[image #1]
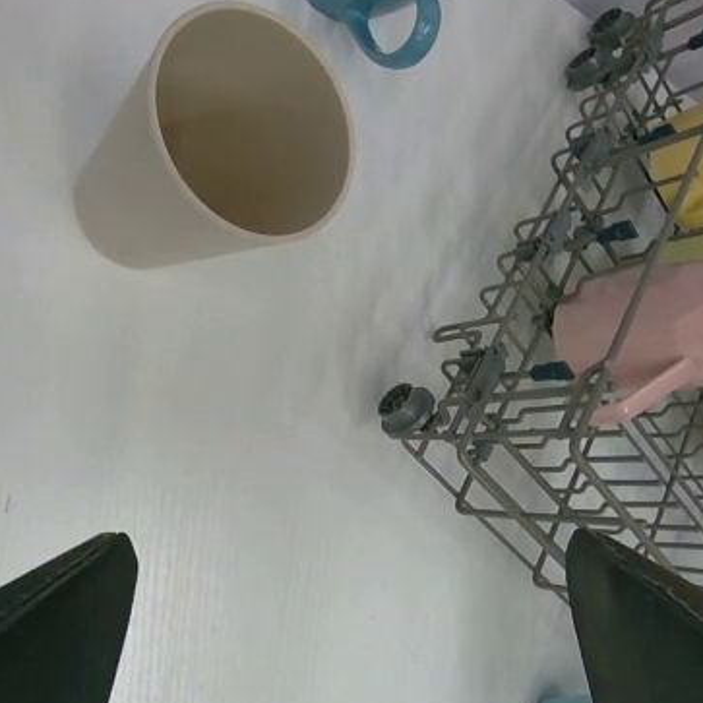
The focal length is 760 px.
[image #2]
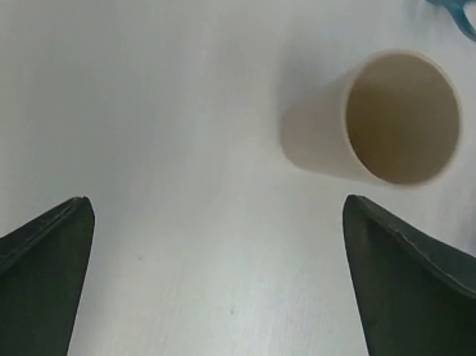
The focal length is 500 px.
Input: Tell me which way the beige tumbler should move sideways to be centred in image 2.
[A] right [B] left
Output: B
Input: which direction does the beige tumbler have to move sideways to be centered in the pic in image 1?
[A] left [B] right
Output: B
